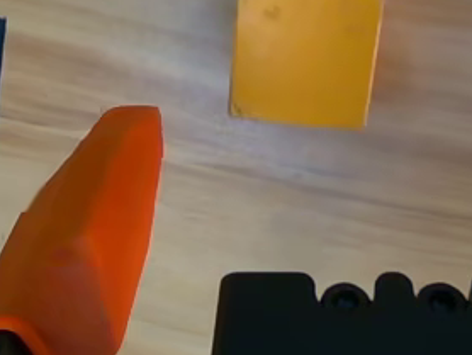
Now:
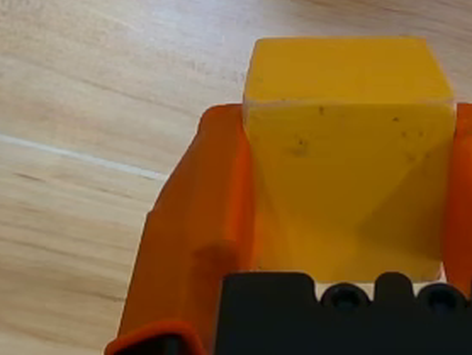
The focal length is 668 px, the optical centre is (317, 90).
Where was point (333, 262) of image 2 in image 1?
out of view
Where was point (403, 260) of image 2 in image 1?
out of view
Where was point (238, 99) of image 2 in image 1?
hidden
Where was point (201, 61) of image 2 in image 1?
hidden
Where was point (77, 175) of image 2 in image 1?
out of view
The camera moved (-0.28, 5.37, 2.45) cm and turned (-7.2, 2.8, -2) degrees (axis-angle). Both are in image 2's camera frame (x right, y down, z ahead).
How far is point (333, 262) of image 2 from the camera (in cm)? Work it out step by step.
Match in image 1: out of view, so can't triangulate
Depth: about 14.0 cm
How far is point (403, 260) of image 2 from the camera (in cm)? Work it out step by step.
Match in image 1: out of view, so can't triangulate
Depth: about 14.0 cm
